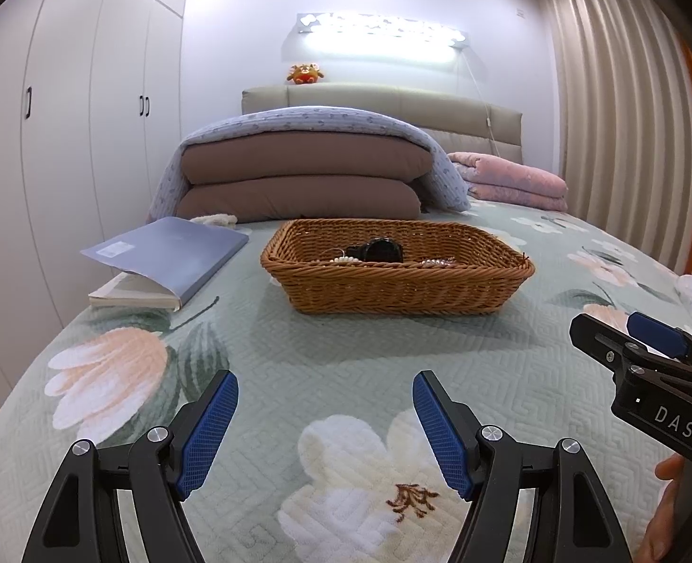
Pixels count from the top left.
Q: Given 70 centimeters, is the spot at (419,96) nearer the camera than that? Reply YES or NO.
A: NO
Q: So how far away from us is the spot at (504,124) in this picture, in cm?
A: 158.8 centimeters
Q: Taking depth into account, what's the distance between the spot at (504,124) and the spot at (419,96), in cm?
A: 63.1 centimeters
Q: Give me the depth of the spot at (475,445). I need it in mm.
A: 66 millimeters
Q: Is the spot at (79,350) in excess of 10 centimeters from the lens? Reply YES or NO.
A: YES
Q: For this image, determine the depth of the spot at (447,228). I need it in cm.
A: 41.6 centimeters
